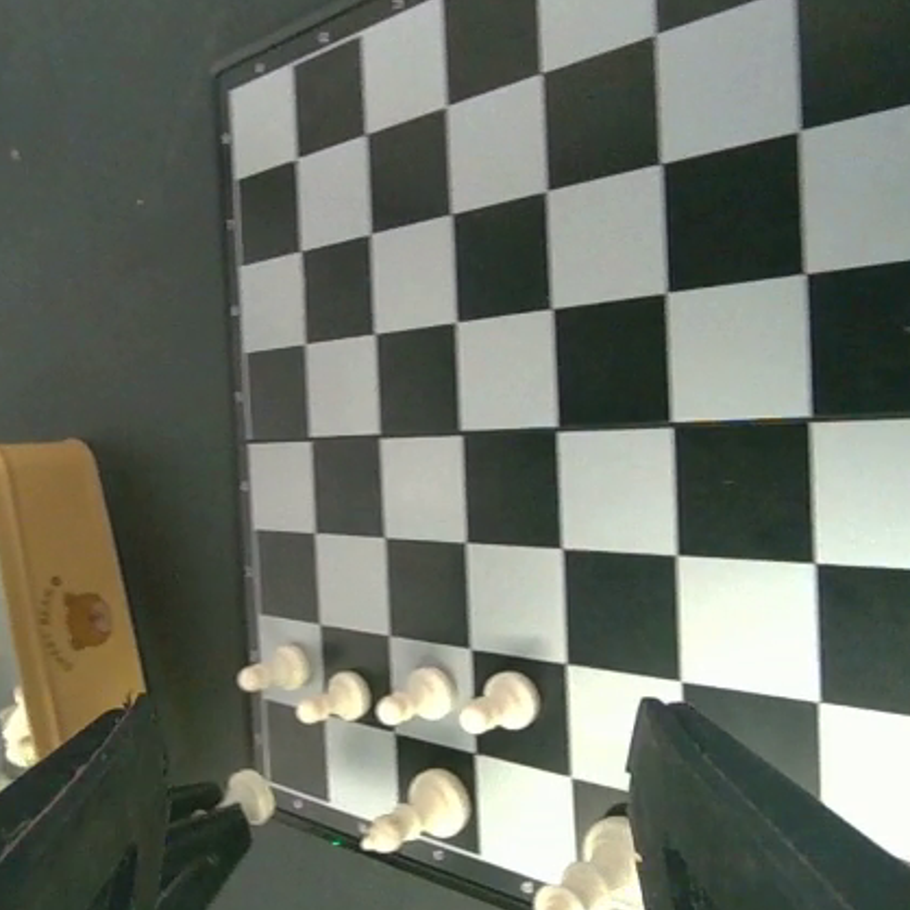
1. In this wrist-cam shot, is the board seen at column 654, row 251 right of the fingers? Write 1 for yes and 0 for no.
1
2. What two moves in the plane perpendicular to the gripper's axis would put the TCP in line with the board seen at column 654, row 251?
right 6.4 cm, up 2.5 cm
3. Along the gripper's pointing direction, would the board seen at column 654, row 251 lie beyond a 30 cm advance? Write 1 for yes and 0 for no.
0
